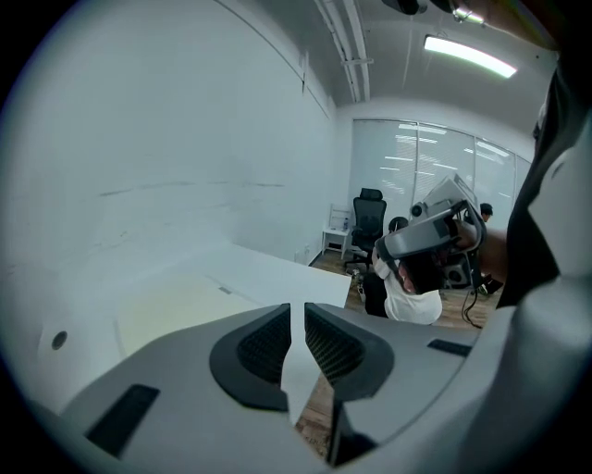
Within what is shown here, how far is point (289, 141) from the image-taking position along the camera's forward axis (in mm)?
1000

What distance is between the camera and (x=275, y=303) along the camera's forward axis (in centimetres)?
34.3

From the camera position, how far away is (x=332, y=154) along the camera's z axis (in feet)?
6.916

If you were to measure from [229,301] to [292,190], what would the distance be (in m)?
1.050

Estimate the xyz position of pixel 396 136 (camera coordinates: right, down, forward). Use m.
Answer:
(1.618, -1.651, 1.755)

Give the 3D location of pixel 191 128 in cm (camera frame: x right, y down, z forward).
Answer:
(-42.6, -42.8, 39.2)

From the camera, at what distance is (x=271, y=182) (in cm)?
91.7

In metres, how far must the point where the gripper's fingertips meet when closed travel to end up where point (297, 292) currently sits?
0.303

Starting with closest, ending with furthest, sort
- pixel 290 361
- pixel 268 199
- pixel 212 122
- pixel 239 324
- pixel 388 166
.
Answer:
pixel 239 324 < pixel 290 361 < pixel 212 122 < pixel 268 199 < pixel 388 166

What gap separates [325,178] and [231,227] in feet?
5.419

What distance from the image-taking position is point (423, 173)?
1747mm

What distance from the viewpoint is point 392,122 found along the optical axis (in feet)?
5.560

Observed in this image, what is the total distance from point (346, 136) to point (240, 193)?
2336 mm

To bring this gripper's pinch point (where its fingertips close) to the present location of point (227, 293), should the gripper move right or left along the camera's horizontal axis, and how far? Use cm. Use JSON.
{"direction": "left", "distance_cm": 21.0}

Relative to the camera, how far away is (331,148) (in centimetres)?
202.4

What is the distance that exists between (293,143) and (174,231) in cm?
108.6

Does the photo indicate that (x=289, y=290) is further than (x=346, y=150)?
No

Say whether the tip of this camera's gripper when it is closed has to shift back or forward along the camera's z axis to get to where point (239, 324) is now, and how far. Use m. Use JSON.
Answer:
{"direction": "back", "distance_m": 0.039}

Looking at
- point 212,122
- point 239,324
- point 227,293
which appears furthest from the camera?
point 212,122

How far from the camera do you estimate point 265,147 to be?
0.794 meters

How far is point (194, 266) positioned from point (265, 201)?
0.585m

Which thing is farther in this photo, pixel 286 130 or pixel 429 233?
pixel 286 130

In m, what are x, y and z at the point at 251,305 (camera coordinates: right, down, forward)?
(-0.124, 0.180, 0.330)

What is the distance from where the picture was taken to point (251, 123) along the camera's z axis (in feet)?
2.111

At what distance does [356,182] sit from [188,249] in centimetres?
252.0

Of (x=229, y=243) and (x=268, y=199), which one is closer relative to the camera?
(x=229, y=243)

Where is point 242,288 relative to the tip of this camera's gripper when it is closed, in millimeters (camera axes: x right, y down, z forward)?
(-176, 105, 278)
